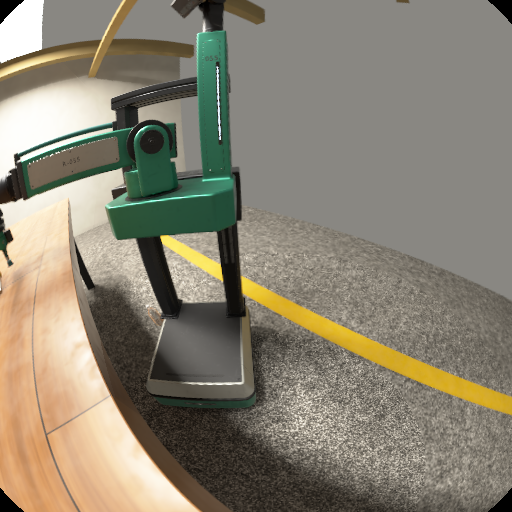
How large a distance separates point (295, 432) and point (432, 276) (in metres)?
1.91

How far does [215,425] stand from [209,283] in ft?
3.54

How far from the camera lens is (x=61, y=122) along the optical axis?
173.4 centimetres

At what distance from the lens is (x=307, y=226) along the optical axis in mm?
2545

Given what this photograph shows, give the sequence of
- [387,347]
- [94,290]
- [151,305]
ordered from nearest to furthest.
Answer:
[387,347], [151,305], [94,290]

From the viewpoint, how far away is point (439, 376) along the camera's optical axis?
29.09 inches

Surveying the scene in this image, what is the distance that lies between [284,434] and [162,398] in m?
0.56

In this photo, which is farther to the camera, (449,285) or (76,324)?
(449,285)

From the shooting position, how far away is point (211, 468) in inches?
20.74

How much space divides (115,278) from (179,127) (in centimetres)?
335.1

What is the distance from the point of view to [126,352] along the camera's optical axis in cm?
102.1

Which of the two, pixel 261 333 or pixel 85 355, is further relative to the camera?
pixel 261 333

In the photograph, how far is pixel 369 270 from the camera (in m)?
1.71

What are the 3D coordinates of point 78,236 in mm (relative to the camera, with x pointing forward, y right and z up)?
(2639, -3032, 333)

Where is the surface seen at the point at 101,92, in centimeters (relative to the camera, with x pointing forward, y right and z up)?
(200.7, -258.1, 273.1)

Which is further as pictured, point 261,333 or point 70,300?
point 261,333

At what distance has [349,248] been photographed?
205.3 cm

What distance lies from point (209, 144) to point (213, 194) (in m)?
0.19

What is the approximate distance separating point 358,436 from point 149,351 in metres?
1.22

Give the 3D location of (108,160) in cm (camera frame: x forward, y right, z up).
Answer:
(35.1, -33.2, 21.5)

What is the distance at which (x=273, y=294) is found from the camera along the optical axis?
149.1 centimetres

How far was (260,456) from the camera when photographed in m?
0.59

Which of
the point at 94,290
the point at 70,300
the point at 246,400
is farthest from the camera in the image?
the point at 94,290
